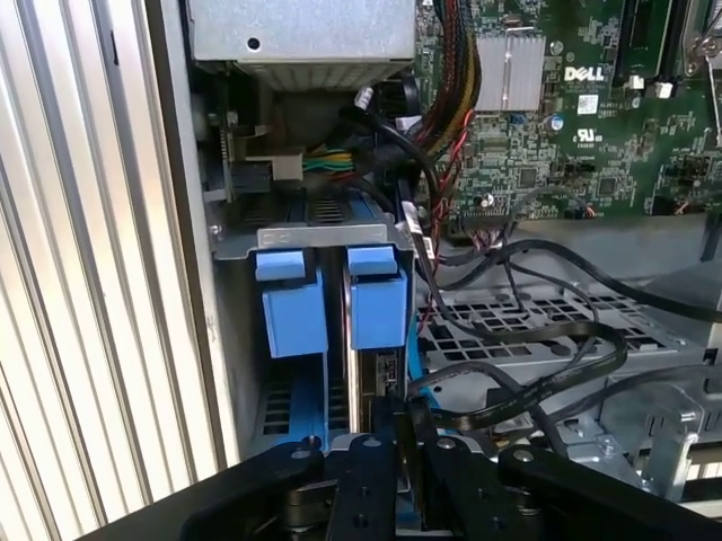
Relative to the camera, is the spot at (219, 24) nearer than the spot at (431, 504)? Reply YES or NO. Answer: NO
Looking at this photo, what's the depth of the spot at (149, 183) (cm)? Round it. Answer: The camera depth at the spot at (149, 183) is 28 centimeters.
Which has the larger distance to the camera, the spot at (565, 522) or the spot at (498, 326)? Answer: Between the spot at (565, 522) and the spot at (498, 326), the more distant from the lens is the spot at (498, 326).
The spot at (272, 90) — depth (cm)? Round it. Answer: The spot at (272, 90) sits 23 centimeters from the camera.
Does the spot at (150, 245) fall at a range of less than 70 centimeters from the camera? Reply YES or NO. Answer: YES
